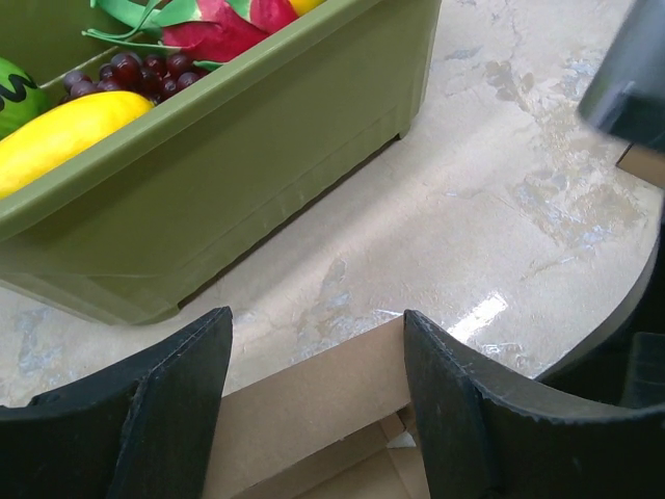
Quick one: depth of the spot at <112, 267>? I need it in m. 0.216m
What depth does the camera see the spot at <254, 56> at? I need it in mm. 179mm
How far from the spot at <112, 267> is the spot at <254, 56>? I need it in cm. 13.2cm
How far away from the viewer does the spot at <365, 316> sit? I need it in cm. 29.1cm
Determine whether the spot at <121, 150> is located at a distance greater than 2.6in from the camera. Yep
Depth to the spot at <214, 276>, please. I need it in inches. 12.5in
